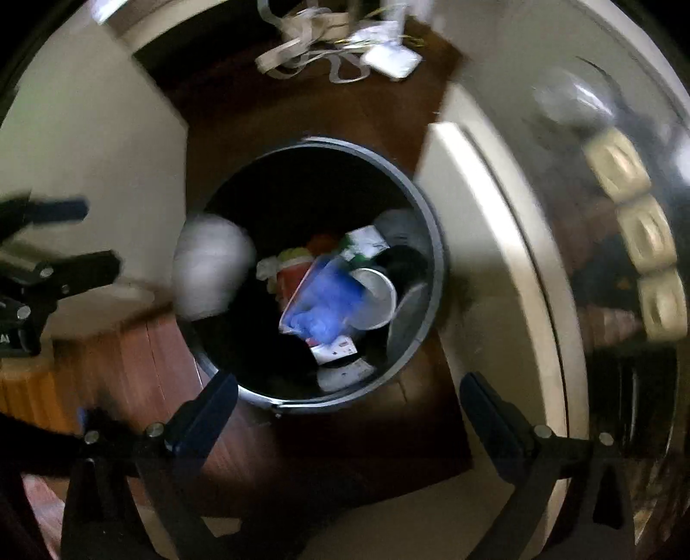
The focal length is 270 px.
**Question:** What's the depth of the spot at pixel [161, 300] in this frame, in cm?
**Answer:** 38.4

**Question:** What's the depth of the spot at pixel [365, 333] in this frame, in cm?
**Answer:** 30.9

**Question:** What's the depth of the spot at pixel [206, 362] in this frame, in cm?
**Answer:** 19.4

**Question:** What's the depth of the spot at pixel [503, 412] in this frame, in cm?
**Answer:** 7.5

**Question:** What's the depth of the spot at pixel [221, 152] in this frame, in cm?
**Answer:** 48.4

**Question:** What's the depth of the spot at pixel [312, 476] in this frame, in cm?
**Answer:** 39.7

